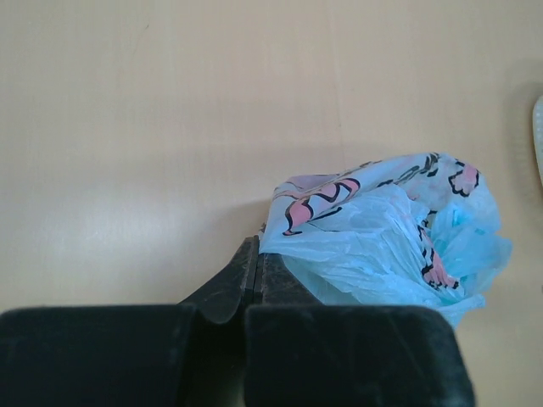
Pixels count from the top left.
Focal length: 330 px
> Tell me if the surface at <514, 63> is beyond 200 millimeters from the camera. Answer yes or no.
yes
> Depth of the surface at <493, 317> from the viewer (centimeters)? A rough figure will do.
Estimated at 40 centimeters.
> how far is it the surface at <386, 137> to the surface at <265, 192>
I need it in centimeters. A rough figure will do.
Looks like 17 centimeters.
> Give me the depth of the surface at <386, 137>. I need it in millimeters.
Around 408 millimeters.
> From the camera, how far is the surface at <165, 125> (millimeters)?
It's about 340 millimeters away.
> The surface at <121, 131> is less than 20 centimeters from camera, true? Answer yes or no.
no
